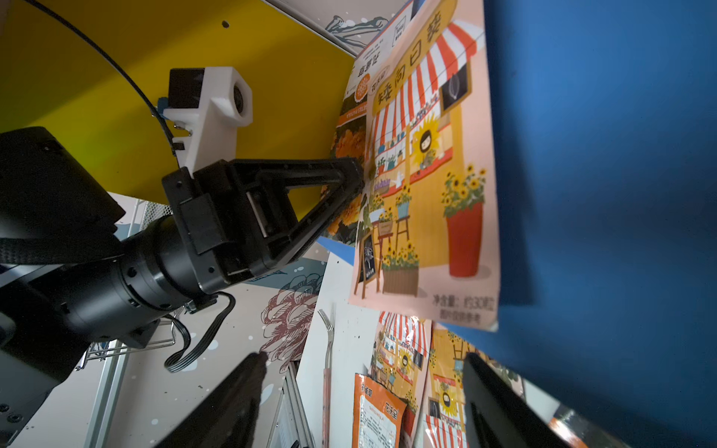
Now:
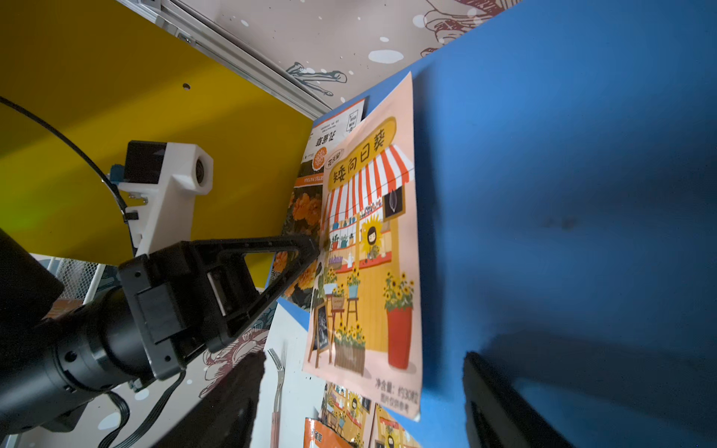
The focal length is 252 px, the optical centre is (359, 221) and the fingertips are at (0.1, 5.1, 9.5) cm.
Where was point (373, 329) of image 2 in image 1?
[428, 244]
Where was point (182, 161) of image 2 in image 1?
[219, 84]
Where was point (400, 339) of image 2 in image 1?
[466, 244]
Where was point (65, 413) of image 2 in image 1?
[137, 331]
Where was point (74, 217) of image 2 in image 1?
[136, 156]
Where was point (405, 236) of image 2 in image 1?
[472, 120]
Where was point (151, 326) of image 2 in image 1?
[194, 237]
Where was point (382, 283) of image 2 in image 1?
[440, 188]
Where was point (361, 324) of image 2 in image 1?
[413, 243]
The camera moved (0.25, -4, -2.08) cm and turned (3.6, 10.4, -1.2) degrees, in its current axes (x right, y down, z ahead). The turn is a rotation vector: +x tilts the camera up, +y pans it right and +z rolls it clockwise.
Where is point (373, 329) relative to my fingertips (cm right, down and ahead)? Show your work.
Match in image 1: (428, 244)
Lens distortion: small
With the camera's turn undone = (428, 244) rotated by (-3.6, -10.4, 1.2) degrees = (380, 260)
Parallax in y = 260 - 329 = -69 px
Pixels from centre = 260 - 221 = 39 px
Depth = (focal length * move down - pixels from centre * move ahead) / parallax = (252 * (-4) - 39 * (-2.08)) / (-69) = (-1008 - (-81.12)) / (-69) = -926.88 / (-69) = 13.4 cm
Right of the camera: about 0.7 cm
Down from the camera: about 5.4 cm
From the fingertips = (right, down, depth) - fingertips = (0.7, 5.4, 13.4) - (0.1, 5.1, 9.5) = (0.6, 0.3, 3.9) cm
If I closed now, would that point be between the fingertips? no
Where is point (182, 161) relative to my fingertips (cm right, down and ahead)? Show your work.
Match in image 1: (219, 84)
Lens distortion: small
With the camera's turn undone = (219, 84) rotated by (-3.6, -10.4, 1.2) degrees = (161, 84)
Parallax in y = 84 - 161 = -77 px
Pixels from centre = 84 - 221 = -137 px
Depth = (focal length * move down - pixels from centre * move ahead) / parallax = (252 * (-4) - (-137) * (-2.08)) / (-77) = (-1008 - 284.96) / (-77) = -1292.96 / (-77) = 16.8 cm
Right of the camera: about -11.9 cm
Down from the camera: about -3.8 cm
From the fingertips = (right, down, depth) - fingertips = (-11.9, -3.8, 16.8) - (0.1, 5.1, 9.5) = (-12.0, -8.9, 7.3) cm
If I closed now, would that point be between the fingertips? no
